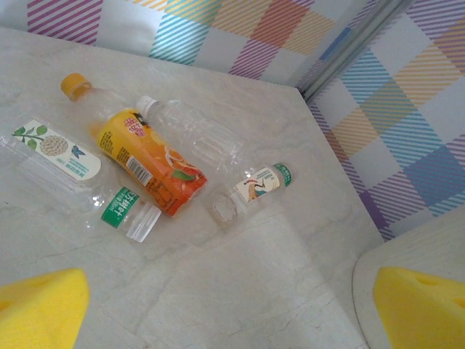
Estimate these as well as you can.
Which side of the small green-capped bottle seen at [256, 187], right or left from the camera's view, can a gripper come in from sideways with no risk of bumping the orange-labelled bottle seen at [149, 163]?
Right.

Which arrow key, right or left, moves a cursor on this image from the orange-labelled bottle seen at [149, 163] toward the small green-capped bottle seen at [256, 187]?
Right.

